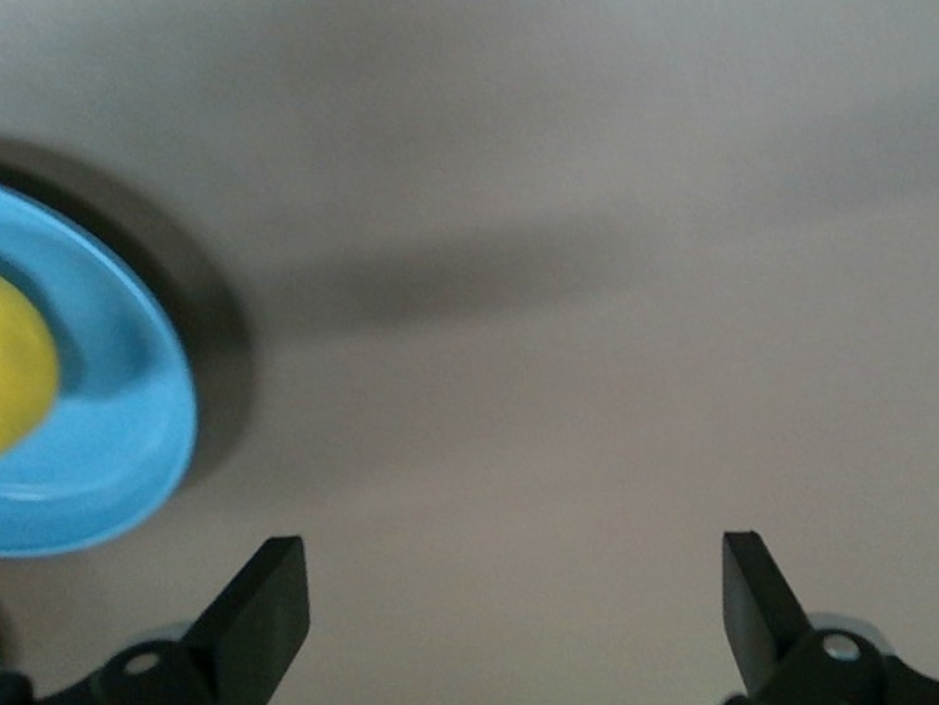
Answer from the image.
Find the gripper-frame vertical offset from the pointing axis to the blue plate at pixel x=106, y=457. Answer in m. The gripper should go 0.044 m down.
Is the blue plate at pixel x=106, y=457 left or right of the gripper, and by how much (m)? Probably 0.209 m to the left.
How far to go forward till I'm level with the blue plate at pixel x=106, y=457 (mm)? It's 174 mm.
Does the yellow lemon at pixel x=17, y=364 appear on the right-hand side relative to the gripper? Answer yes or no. No.
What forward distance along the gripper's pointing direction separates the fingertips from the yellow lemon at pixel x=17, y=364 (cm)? Looks like 11.7 cm.
